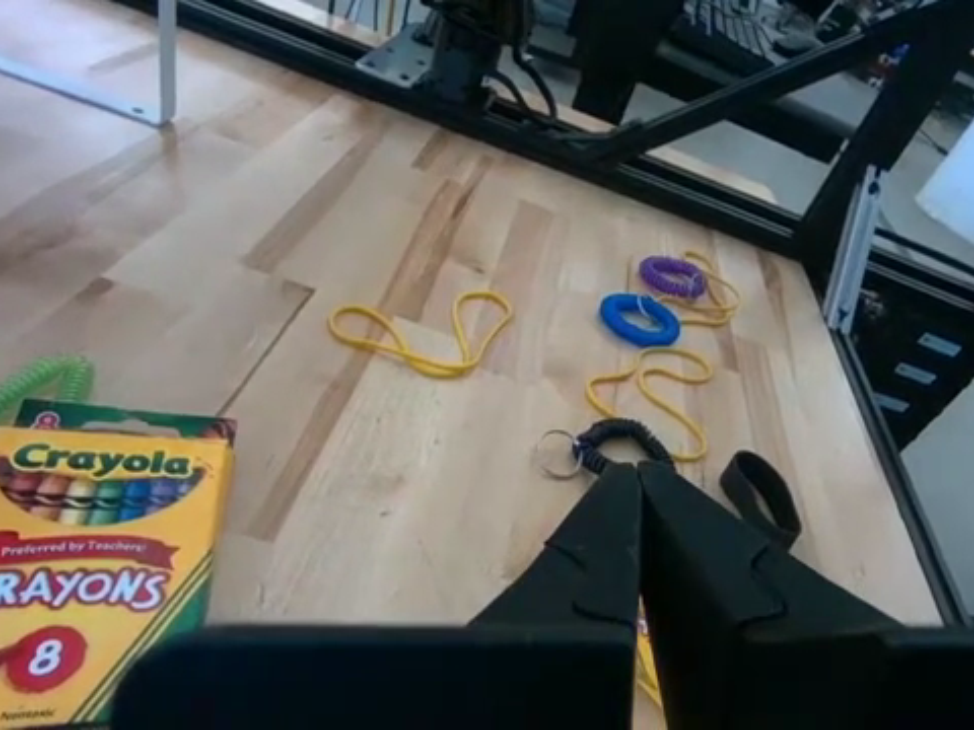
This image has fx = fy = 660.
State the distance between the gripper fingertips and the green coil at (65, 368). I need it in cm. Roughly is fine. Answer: About 26 cm straight-line.
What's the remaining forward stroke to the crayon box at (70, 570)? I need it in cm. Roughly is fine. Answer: Approximately 7 cm.
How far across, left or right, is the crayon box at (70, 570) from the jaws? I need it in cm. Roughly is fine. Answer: Best guess: 17 cm left.
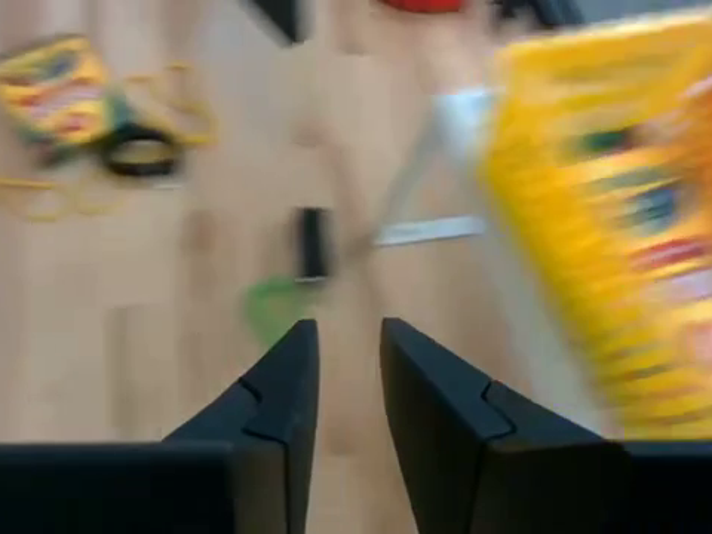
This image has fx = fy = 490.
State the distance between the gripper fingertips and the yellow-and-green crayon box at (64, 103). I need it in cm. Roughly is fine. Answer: About 33 cm straight-line.
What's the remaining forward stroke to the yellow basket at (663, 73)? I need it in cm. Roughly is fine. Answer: Approximately 11 cm.
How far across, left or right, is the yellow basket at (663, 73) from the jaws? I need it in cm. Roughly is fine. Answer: Best guess: 13 cm right.
